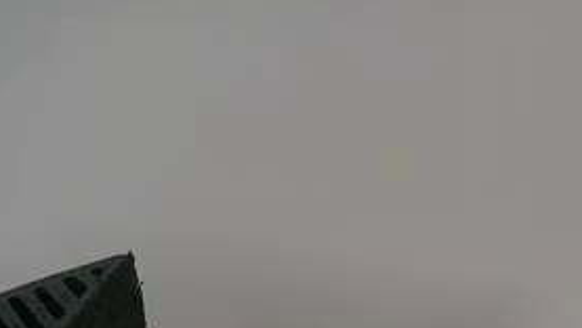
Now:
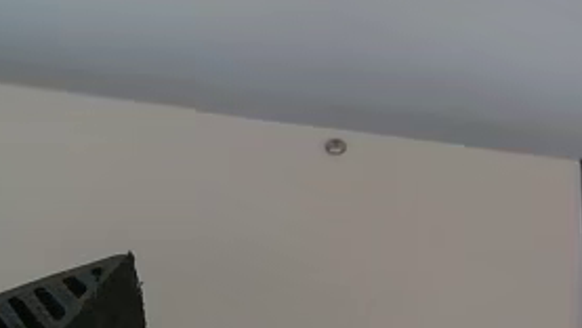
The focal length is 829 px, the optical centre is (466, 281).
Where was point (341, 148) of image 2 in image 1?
out of view
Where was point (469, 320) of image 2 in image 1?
[552, 15]
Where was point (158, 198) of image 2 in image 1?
out of view
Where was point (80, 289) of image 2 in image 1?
on the gripper
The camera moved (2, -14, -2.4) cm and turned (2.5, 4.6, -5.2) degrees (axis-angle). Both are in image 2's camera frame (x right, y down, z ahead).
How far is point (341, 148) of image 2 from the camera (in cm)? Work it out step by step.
Same point in image 1: out of view, so can't triangulate
Depth ≈ 54.0 cm
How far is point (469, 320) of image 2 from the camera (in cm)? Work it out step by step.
Same point in image 1: (552, 15)
Lens distortion: small
With the camera's turn undone = (552, 15) rotated by (-2.5, -4.6, 5.2) degrees = (506, 62)
Disparity in y = 62 − 320 = -258 px
Pixels from centre = 62 − 281 = -219 px
Depth = (focal length × move down − pixels from centre × move ahead) / disparity = (829 × (-14) − (-219) × (-2.4)) / (-258) = (-11606 − 525.6) / (-258) = -12131.6 / (-258) = 47.0 cm
